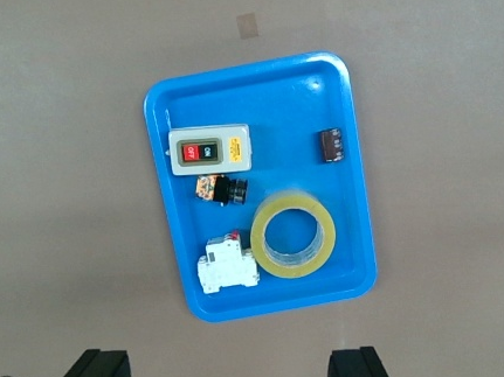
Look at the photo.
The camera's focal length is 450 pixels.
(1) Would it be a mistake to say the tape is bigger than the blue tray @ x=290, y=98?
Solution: yes
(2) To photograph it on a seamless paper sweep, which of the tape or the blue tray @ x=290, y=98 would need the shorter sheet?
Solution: the tape
